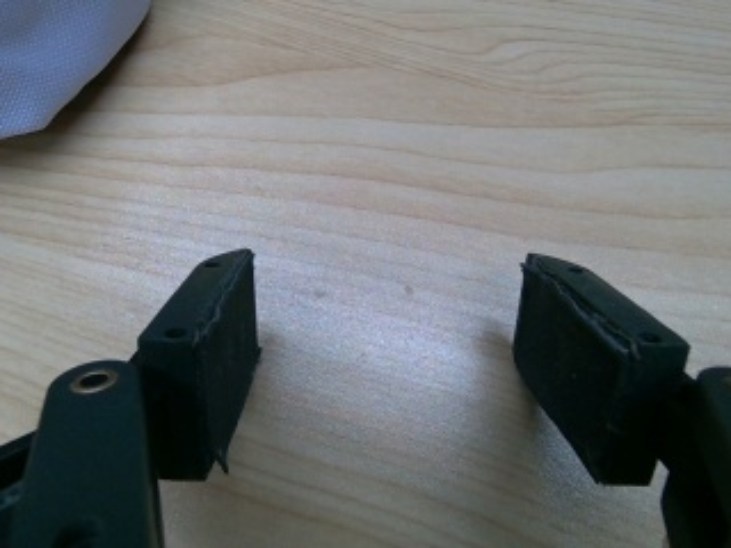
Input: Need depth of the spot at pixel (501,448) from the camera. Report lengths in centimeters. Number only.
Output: 9.9
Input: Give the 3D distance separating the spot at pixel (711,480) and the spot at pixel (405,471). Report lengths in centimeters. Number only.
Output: 5.2
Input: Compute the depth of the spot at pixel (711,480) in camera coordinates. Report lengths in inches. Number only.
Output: 2.3
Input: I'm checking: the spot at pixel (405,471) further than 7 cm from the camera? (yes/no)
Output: Yes.
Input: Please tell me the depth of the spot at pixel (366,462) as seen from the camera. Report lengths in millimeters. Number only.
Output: 97
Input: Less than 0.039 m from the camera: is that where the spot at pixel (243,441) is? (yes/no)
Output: No.
